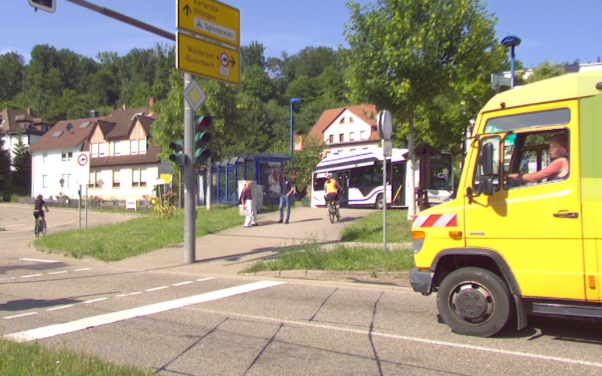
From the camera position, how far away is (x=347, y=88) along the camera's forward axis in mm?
17759

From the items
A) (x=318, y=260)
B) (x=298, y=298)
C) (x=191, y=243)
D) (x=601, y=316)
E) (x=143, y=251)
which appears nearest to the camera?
(x=601, y=316)

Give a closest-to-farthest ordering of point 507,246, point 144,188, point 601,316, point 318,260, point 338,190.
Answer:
point 601,316
point 507,246
point 318,260
point 338,190
point 144,188

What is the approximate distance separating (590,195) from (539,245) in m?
0.65

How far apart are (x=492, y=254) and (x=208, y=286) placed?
18.9ft

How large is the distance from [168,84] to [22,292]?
59.5ft

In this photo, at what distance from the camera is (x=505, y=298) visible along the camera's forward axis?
21.2 ft

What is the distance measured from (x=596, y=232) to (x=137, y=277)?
9218 millimetres

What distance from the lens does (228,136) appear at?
26.2 metres

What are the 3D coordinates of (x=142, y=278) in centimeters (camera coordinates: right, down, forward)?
(-342, 192, 1229)

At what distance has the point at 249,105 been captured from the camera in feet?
86.7

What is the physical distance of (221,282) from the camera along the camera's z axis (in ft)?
37.8

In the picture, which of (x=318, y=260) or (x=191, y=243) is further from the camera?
(x=191, y=243)

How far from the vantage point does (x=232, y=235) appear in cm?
2047

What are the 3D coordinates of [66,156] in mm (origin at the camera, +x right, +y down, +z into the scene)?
(-26858, -3580, 63471)

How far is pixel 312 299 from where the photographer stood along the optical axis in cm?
938

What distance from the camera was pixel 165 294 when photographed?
974cm

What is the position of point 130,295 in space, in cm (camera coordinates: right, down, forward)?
(-300, 184, 990)

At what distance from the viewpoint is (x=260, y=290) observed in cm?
1031

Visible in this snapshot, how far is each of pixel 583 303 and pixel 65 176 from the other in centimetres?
6435

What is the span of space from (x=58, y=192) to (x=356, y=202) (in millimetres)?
40680

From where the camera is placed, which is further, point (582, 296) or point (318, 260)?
point (318, 260)
